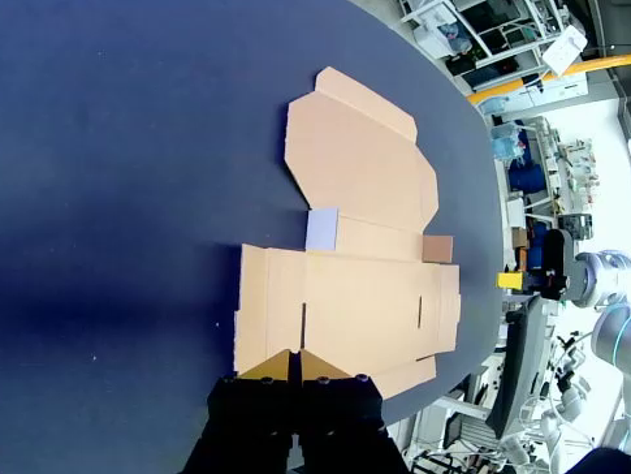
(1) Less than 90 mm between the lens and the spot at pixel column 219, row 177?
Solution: No.
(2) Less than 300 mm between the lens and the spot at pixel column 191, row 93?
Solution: Yes.
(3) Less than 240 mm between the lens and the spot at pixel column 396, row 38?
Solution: No.
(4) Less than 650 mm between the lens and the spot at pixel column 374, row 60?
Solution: Yes.
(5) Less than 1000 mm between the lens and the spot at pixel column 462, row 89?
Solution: No.
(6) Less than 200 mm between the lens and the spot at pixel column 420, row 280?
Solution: No.
